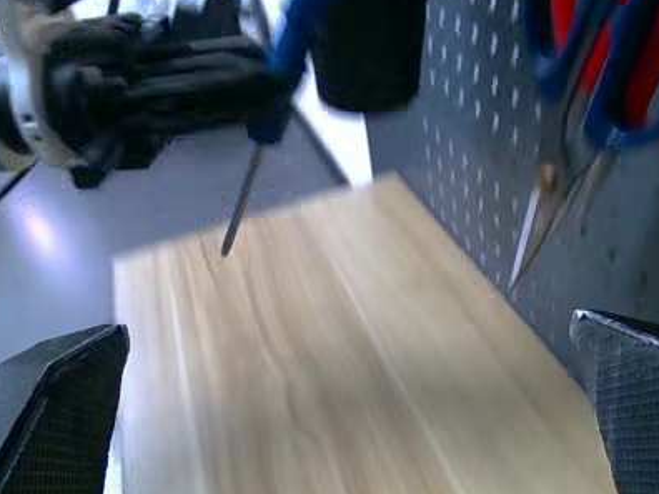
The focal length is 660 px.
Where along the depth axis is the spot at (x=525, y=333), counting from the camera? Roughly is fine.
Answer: In this image, the depth of the spot at (x=525, y=333) is roughly 45cm.
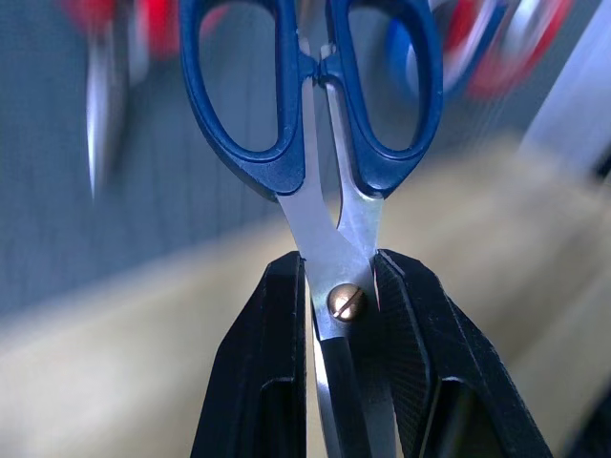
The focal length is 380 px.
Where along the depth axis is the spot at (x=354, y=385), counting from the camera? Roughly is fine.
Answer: In this image, the depth of the spot at (x=354, y=385) is roughly 9cm.
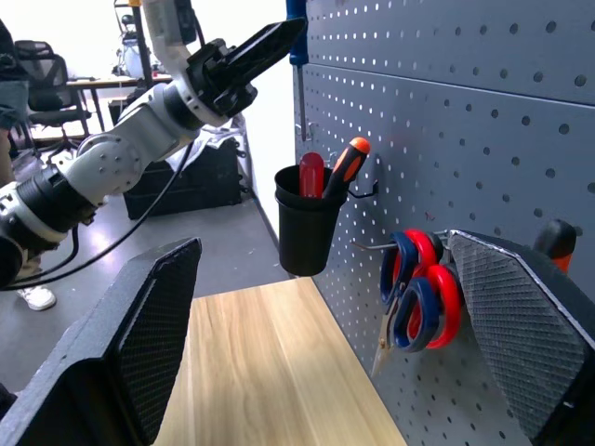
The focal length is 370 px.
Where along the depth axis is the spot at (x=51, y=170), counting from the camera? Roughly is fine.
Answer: In this image, the depth of the spot at (x=51, y=170) is roughly 33cm.
